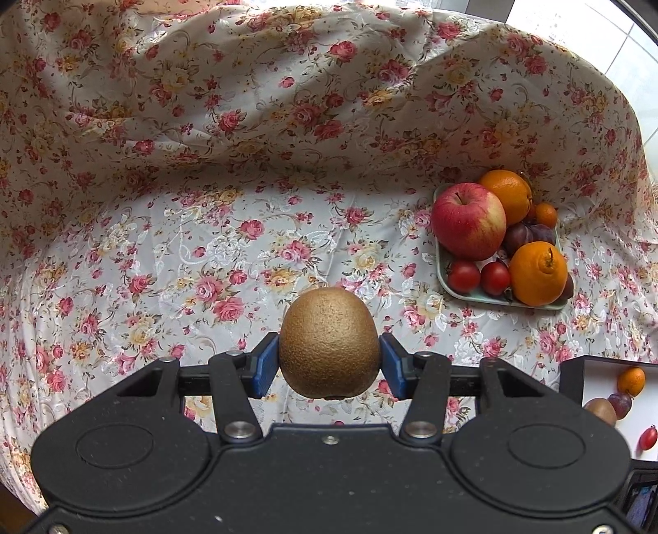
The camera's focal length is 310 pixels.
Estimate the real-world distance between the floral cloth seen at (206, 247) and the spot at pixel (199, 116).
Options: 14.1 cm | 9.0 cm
14.1 cm
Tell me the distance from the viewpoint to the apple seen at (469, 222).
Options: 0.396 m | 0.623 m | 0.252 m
0.252 m
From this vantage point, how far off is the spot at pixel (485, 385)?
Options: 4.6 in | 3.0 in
3.0 in
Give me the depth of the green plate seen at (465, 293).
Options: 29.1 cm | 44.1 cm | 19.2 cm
29.1 cm
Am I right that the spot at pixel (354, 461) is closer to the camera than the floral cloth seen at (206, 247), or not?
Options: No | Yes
Yes
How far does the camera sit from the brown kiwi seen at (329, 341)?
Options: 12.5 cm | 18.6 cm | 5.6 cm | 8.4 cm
12.5 cm
